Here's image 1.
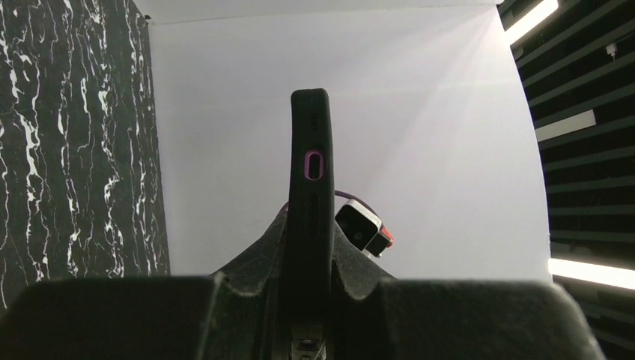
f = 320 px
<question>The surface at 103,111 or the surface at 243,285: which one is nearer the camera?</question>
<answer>the surface at 243,285</answer>
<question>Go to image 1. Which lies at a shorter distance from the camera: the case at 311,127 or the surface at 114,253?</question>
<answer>the case at 311,127</answer>
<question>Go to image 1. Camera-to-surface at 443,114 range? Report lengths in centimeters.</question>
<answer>82.9 cm</answer>
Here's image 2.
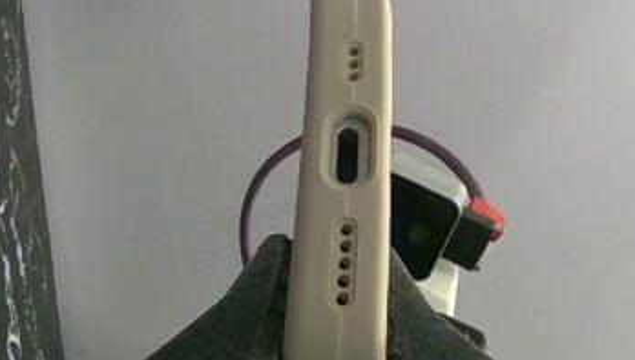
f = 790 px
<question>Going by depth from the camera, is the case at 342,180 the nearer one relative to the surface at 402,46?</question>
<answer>yes</answer>
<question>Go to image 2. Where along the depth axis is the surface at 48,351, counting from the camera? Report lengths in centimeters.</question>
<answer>71.9 cm</answer>
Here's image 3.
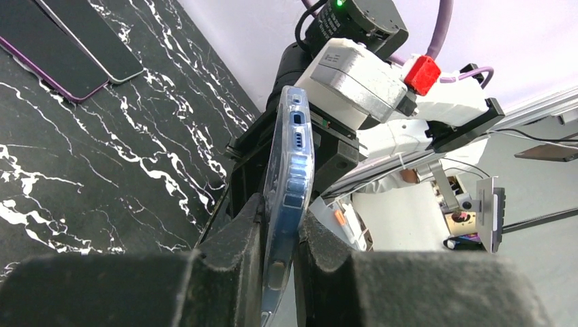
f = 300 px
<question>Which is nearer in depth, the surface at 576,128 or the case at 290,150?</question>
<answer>the case at 290,150</answer>
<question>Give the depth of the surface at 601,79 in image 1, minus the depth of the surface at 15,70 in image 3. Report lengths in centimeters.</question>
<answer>143.3 cm</answer>
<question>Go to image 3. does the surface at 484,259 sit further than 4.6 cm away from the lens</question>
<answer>no</answer>
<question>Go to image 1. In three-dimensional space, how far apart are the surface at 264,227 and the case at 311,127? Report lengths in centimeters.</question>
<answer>69.9 cm</answer>
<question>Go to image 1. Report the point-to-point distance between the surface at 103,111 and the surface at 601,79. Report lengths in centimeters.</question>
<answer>230.9 cm</answer>
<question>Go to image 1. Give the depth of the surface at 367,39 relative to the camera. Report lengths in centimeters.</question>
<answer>84.8 cm</answer>
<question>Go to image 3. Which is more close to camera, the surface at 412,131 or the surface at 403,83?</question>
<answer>the surface at 403,83</answer>
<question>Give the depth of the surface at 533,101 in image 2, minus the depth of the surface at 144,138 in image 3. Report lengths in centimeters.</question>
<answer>39.1 cm</answer>
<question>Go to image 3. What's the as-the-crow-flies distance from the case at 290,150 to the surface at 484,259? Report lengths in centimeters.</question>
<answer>7.2 cm</answer>
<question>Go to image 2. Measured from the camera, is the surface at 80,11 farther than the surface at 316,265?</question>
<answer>yes</answer>
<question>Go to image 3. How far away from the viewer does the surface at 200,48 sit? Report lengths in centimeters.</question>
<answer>62.5 cm</answer>
